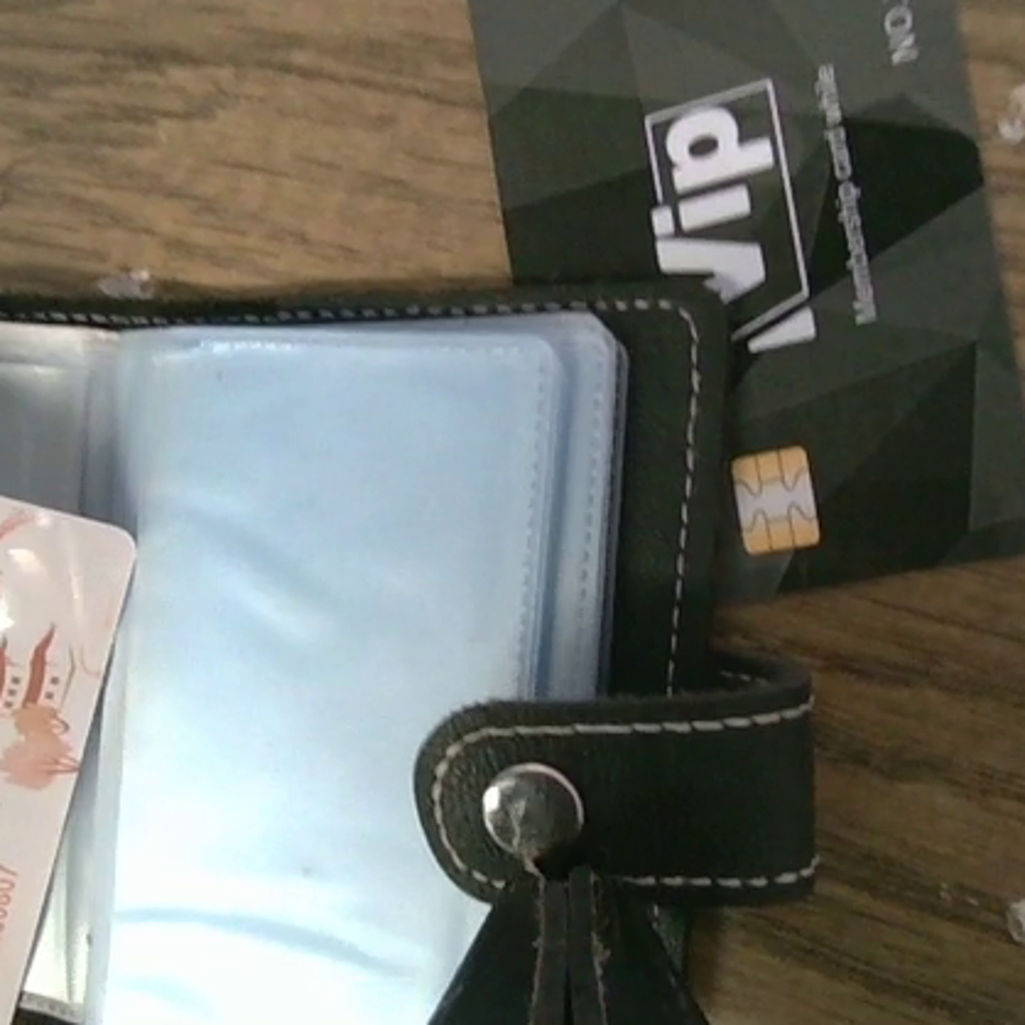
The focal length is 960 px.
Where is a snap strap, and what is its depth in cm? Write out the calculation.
Location: (682, 795)
Opposite edges: (418, 787), (812, 777)
Size in pixels = √((812 − 418)² + (787 − 777)²) = 394 px
Physical size ≈ 3.8 cm
Depth = focal length × physical size / size in pixels = 960 × 3.8 / 394 = 9.3 cm
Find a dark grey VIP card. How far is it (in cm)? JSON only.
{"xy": [768, 148], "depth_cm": 10.8}
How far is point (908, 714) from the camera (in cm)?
10.5
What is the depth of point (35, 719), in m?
0.124
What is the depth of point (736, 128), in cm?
10.9
